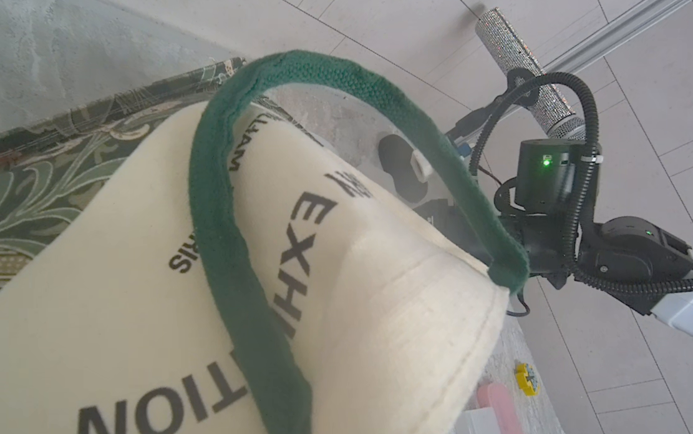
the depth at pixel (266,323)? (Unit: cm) 10.5 centimetres.
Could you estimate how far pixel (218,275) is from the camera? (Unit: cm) 11.4 centimetres.
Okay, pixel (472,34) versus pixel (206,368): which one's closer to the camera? Pixel (206,368).
